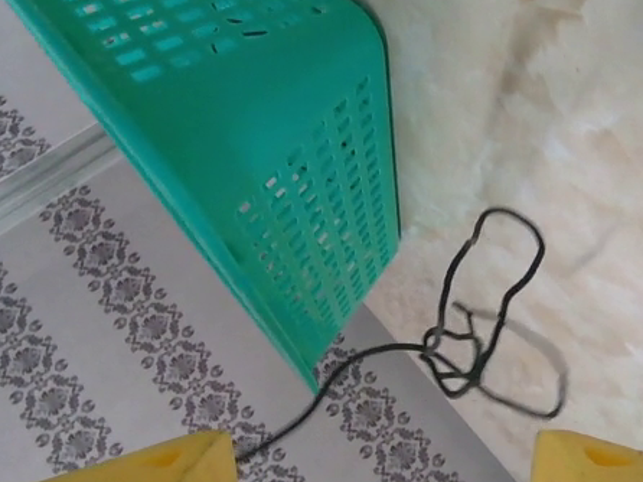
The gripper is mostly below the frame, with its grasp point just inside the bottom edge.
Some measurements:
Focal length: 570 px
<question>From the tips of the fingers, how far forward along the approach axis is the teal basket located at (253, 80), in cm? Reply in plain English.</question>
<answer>Ignoring sideways offset, the teal basket located at (253, 80) is ahead of the fingertips along the approach axis by 12.3 cm.</answer>
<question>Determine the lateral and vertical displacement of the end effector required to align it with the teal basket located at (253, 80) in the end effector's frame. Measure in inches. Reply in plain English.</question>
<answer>In gripper coordinates, pointing the fingers straight at the teal basket located at (253, 80) calls for a shift of 1.7 in to the left and 1.6 in up.</answer>
